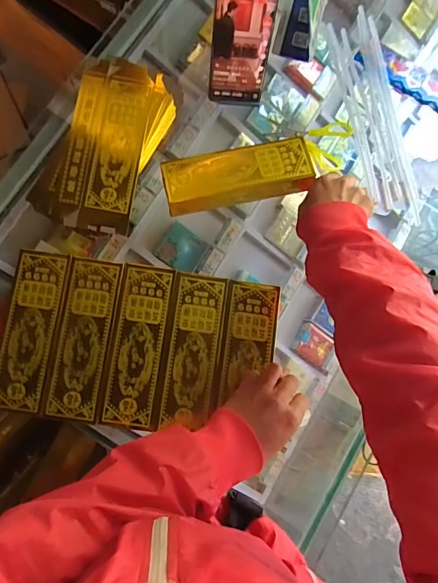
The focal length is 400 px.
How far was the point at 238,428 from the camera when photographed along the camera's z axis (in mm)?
390

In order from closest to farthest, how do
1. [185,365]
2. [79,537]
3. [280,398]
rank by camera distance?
[79,537] → [280,398] → [185,365]

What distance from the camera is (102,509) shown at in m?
0.305

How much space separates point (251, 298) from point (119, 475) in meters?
0.254

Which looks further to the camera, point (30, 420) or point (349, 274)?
point (30, 420)

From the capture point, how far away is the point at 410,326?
1.055 feet

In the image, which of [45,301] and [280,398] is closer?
[280,398]

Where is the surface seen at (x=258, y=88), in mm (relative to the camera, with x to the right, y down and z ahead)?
(54, -281, 575)

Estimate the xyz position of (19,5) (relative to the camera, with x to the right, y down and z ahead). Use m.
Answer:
(-0.648, -0.924, 1.308)

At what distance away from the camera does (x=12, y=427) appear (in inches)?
33.87

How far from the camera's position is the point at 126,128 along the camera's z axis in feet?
1.777

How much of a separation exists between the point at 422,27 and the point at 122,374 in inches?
34.03

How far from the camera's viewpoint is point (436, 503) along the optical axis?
23.9cm

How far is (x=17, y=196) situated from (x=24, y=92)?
1.213 m

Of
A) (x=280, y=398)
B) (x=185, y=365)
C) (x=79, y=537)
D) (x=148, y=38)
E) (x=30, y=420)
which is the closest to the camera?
(x=79, y=537)

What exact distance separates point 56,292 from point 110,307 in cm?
7.0

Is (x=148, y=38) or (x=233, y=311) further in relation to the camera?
(x=148, y=38)

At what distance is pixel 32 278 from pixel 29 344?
3.19 inches

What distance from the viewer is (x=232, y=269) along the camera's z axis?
682mm

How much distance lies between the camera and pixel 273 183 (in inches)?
21.23

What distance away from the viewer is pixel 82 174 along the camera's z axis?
0.525 m

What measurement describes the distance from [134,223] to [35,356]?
0.806ft

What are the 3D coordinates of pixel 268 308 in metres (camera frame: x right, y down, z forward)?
(0.060, 0.021, 0.497)
